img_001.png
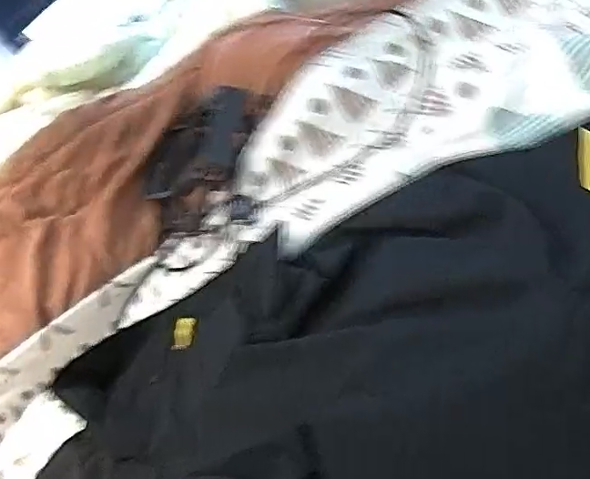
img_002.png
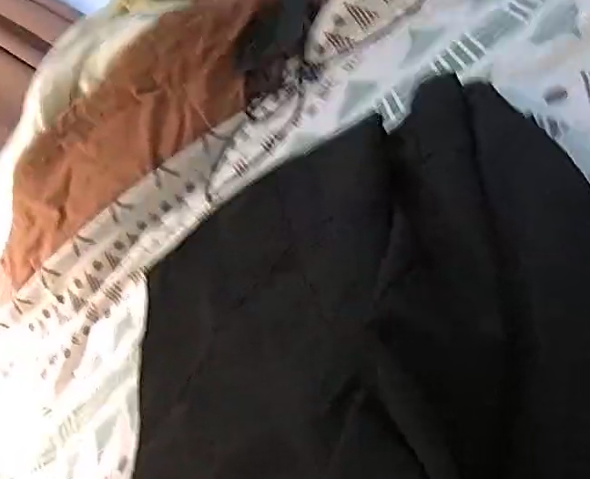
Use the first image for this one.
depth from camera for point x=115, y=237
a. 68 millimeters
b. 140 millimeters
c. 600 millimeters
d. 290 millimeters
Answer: c
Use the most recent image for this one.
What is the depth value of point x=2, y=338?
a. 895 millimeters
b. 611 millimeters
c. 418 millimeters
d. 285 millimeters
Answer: a
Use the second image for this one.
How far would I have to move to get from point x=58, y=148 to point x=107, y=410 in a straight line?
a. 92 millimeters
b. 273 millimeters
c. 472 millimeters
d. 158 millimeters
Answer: c
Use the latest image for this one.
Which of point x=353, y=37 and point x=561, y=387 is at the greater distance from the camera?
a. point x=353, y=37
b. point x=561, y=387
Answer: a
